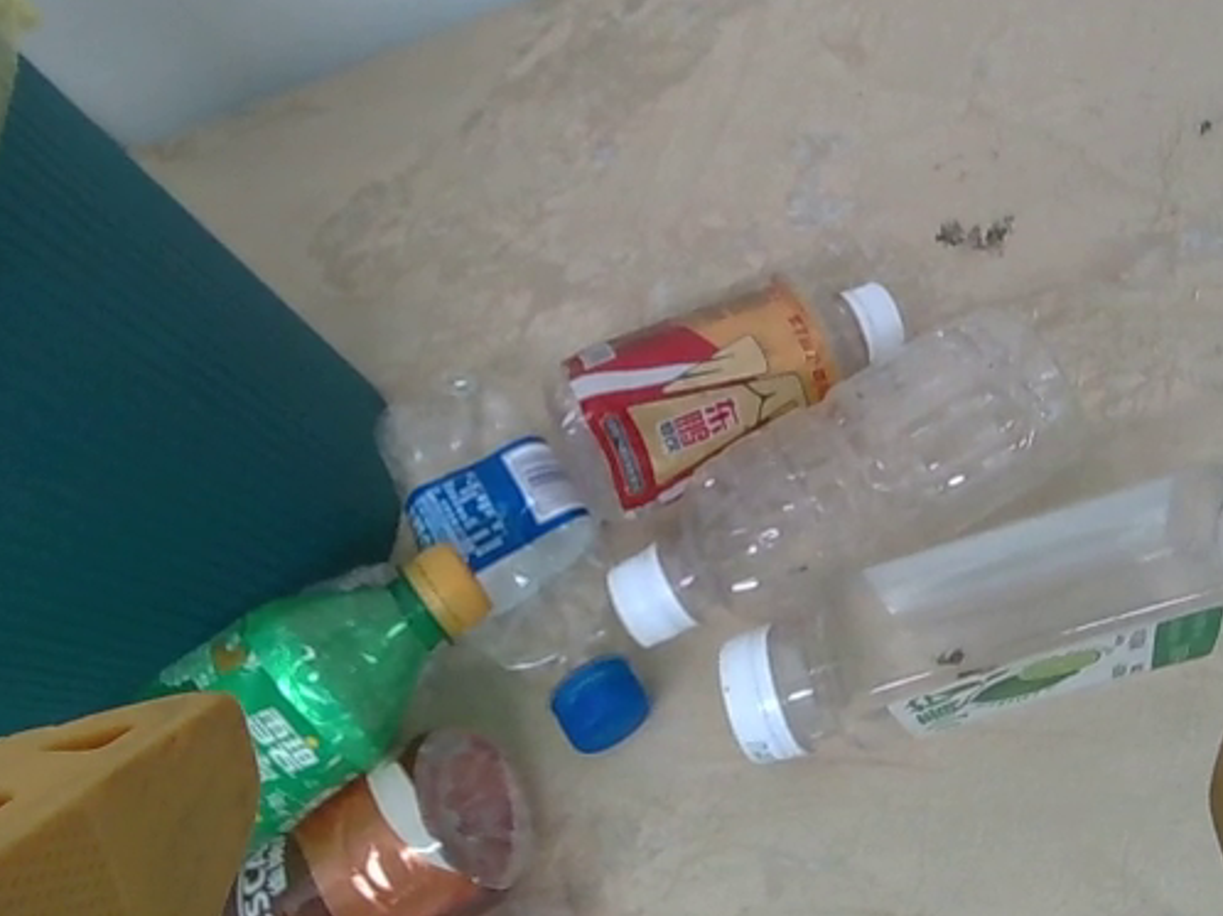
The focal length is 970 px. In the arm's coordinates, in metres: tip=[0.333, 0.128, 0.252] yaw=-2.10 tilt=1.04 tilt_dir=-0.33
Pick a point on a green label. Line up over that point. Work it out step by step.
Green label: pixel (1047, 676)
Going straight down, the gripper lands at: (995, 898)
Offset right in the picture ≈ 0.025 m
Offset up in the picture ≈ 0.055 m
Picture right, in the arm's axes = (cos(yaw), sin(yaw)) = (cos(-2.10), sin(-2.10)) = (-0.505, -0.863)
Picture up, in the arm's axes = (-sin(yaw), cos(yaw)) = (0.863, -0.505)
Move = offset right · picture right + offset up · picture up = 0.025 · (-0.505, -0.863) + 0.055 · (0.863, -0.505) = (0.035, -0.049) m
Goal = tip + move = (0.333, 0.128) + (0.035, -0.049) = (0.368, 0.079) m
Distance to move = √(0.035² + (-0.049)²) = 0.060 m
Lined up before the move (within 0.02 m)? 0.060 ≥ 0.02, so no
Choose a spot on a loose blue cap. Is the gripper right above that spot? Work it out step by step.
Loose blue cap: pixel (597, 703)
Going straight down, the gripper lands at: (995, 898)
Offset right in the picture ≈ -0.119 m
Offset up in the picture ≈ 0.059 m
Picture right, in the arm's axes = (cos(yaw), sin(yaw)) = (cos(-2.10), sin(-2.10)) = (-0.505, -0.863)
Picture up, in the arm's axes = (-sin(yaw), cos(yaw)) = (0.863, -0.505)
Move = offset right · picture right + offset up · picture up = -0.119 · (-0.505, -0.863) + 0.059 · (0.863, -0.505) = (0.111, 0.073) m
Goal = tip + move = (0.333, 0.128) + (0.111, 0.073) = (0.444, 0.201) m
Distance to move = √(0.111² + 0.073²) = 0.133 m
Lined up (within 0.02 m)? 0.133 ≥ 0.02, so no
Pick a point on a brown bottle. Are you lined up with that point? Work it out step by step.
Brown bottle: pixel (401, 855)
Going straight down, the gripper lands at: (995, 898)
Offset right in the picture ≈ -0.165 m
Offset up in the picture ≈ 0.010 m
Picture right, in the arm's axes = (cos(yaw), sin(yaw)) = (cos(-2.10), sin(-2.10)) = (-0.505, -0.863)
Picture up, in the arm's axes = (-sin(yaw), cos(yaw)) = (0.863, -0.505)
Move = offset right · picture right + offset up · picture up = -0.165 · (-0.505, -0.863) + 0.010 · (0.863, -0.505) = (0.092, 0.137) m
Goal = tip + move = (0.333, 0.128) + (0.092, 0.137) = (0.425, 0.265) m
Distance to move = √(0.092² + 0.137²) = 0.165 m
Lined up (within 0.02 m)? 0.165 ≥ 0.02, so no
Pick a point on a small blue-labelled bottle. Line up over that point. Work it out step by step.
Small blue-labelled bottle: pixel (502, 499)
Going straight down, the gripper lands at: (995, 898)
Offset right in the picture ≈ -0.157 m
Offset up in the picture ≈ 0.132 m
Picture right, in the arm's axes = (cos(yaw), sin(yaw)) = (cos(-2.10), sin(-2.10)) = (-0.505, -0.863)
Picture up, in the arm's axes = (-sin(yaw), cos(yaw)) = (0.863, -0.505)
Move = offset right · picture right + offset up · picture up = -0.157 · (-0.505, -0.863) + 0.132 · (0.863, -0.505) = (0.193, 0.069) m
Goal = tip + move = (0.333, 0.128) + (0.193, 0.069) = (0.526, 0.197) m
Distance to move = √(0.193² + 0.069²) = 0.205 m
Lined up before the move (within 0.02 m)? 0.205 ≥ 0.02, so no
